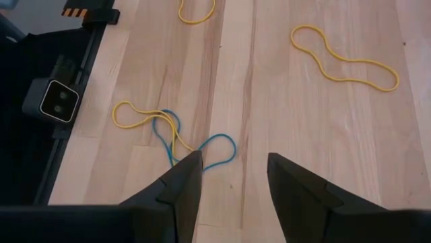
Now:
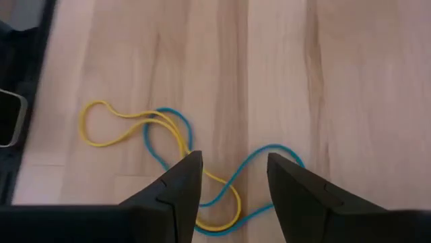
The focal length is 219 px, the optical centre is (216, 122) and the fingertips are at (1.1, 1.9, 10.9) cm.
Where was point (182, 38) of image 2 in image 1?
[180, 72]
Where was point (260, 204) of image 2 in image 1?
[211, 163]
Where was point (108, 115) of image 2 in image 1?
[131, 110]
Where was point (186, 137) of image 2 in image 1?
[177, 126]
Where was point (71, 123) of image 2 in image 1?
[106, 113]
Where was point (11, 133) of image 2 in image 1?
[70, 115]
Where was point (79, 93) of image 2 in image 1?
[113, 96]
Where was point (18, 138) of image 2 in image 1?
[72, 118]
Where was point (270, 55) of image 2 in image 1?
[226, 88]
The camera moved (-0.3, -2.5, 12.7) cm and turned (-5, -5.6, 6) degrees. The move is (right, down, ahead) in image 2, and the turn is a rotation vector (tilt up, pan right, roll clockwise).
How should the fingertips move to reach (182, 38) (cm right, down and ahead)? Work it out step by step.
Match in image 1: (180, 72)
Lens distortion: small
Corrected for the turn = (180, 72) rotated by (5, 5.6, -6) degrees = (195, 55)
Shift in y = 55 - 38 = 17 px
Pixels from centre = 55 - 122 = -67 px
Depth = (focal length × move down - pixels from centre × move ahead) / shift = (219 × (-2.5) - (-67) × 12.7) / 17 = (-547.5 - (-850.9)) / 17 = 303.4 / 17 = 17.8 cm
Right of the camera = (x - centre x) × depth / focal length = (182 - 216) × 17.8 / 219 = -2.8 cm
Down from the camera = (y - centre y) × depth / focal length = (38 - 122) × 17.8 / 219 = -6.8 cm
Offset = (right, down, depth) - fingertips = (-2.8, -6.8, 17.8) - (1.1, 1.9, 10.9) = (-3.9, -8.7, 6.9) cm
If I closed now, would that point be between the fingertips? no
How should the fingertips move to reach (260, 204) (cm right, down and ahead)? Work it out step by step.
Match in image 1: (211, 163)
Lens distortion: small
Corrected for the turn = (211, 163) rotated by (5, 5.6, -6) degrees = (236, 143)
Shift in y = 143 - 204 = -61 px
Pixels from centre = 143 - 122 = 21 px
Depth = (focal length × move down - pixels from centre × move ahead) / shift = (219 × (-2.5) - 21 × 12.7) / (-61) = (-547.5 - 266.7) / (-61) = -814.2 / (-61) = 13.3 cm
Right of the camera = (x - centre x) × depth / focal length = (260 - 216) × 13.3 / 219 = 2.7 cm
Down from the camera = (y - centre y) × depth / focal length = (204 - 122) × 13.3 / 219 = 5.0 cm
Offset = (right, down, depth) - fingertips = (2.7, 5.0, 13.3) - (1.1, 1.9, 10.9) = (1.6, 3.1, 2.4) cm
If I closed now, would that point be between the fingertips? no
